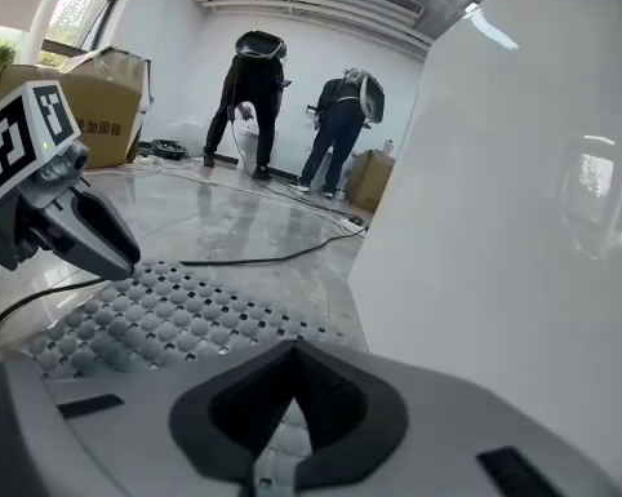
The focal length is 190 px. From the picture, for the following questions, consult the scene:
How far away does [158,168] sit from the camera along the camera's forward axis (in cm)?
97.8

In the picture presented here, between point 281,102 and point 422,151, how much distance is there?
286.1 cm

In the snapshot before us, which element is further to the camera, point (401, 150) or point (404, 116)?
point (404, 116)

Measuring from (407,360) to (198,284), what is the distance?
0.978 feet

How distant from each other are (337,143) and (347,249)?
4.672ft

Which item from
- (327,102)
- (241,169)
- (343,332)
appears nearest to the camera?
(343,332)

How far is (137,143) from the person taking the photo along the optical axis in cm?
83.0

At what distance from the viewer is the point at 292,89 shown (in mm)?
2267

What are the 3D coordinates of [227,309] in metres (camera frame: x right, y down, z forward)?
(-0.115, 0.085, 0.250)

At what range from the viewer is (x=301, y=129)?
248.8cm

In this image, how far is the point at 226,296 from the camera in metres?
0.267

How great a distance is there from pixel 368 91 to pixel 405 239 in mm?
1692

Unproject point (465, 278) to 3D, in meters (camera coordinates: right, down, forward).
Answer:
(0.144, 0.028, 0.157)

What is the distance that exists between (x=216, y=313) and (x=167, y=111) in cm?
365.5

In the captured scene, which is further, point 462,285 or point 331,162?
point 331,162

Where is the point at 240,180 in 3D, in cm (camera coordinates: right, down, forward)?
(-51.2, -50.3, 132.2)

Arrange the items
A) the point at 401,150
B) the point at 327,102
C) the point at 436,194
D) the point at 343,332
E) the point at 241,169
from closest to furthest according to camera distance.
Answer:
the point at 436,194, the point at 343,332, the point at 401,150, the point at 327,102, the point at 241,169

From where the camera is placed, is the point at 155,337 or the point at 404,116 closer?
the point at 155,337

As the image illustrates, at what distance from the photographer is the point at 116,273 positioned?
0.132 metres

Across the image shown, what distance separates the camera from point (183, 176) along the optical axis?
0.941 m

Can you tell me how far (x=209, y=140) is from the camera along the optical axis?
1.533 metres

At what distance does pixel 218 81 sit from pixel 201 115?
56.6 cm

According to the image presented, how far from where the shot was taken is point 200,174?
1.116 metres
